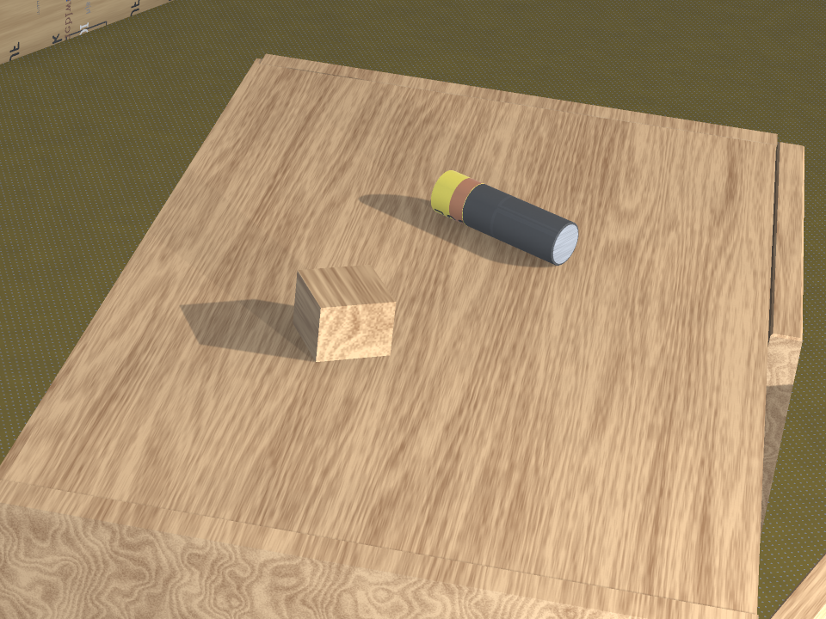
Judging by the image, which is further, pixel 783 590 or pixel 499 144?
pixel 783 590

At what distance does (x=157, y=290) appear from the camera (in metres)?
0.921

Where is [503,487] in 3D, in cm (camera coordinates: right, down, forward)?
(3.4, 6.7, 81.3)

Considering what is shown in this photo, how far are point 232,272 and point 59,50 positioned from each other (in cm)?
373.4

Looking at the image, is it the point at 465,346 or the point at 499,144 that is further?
the point at 499,144

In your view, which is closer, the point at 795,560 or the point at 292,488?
the point at 292,488

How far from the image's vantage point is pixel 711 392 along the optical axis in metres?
0.891

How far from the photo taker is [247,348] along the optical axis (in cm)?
88.5

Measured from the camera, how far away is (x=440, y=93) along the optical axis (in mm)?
1139

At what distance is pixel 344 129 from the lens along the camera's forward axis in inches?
42.76

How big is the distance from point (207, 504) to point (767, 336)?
282 mm

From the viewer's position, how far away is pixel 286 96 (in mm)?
1115

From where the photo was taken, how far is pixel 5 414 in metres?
3.307

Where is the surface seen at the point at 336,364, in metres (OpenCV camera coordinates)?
(-0.031, 0.023, 0.880)

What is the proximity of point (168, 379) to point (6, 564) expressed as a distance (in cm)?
11.0

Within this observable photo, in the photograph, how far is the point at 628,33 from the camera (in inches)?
196.69

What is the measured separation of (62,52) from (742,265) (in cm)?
371.4
